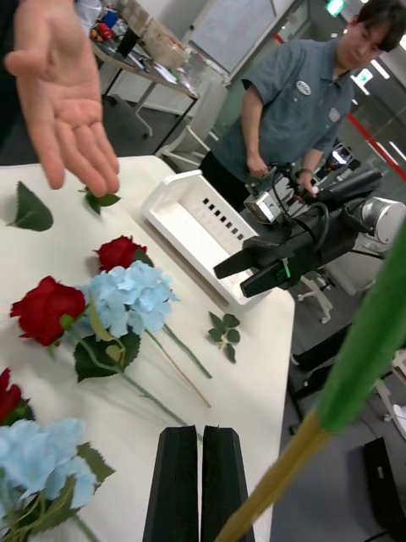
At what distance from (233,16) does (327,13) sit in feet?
7.365

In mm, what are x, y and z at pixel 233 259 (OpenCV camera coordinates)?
(50, -18, 522)

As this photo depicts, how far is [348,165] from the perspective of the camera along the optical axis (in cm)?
431.0

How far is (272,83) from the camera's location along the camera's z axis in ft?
4.349

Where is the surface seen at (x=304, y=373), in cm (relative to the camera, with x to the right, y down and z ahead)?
(79.0, 78.3, 251.9)

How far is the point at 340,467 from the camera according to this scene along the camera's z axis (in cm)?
212.7

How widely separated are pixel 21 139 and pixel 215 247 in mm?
1677

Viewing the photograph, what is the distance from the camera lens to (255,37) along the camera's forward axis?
4.444m

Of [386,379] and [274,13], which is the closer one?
[386,379]

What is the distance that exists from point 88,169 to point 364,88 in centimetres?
610.2

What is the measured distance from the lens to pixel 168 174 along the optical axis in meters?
1.139

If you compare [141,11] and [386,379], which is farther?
[386,379]

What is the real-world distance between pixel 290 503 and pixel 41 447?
1825 mm

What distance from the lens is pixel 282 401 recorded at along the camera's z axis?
72.6cm

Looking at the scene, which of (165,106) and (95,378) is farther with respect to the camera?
(165,106)

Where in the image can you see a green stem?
[354, 356]

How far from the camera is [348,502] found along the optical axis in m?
1.948

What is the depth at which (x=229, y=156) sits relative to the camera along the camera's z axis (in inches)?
60.40
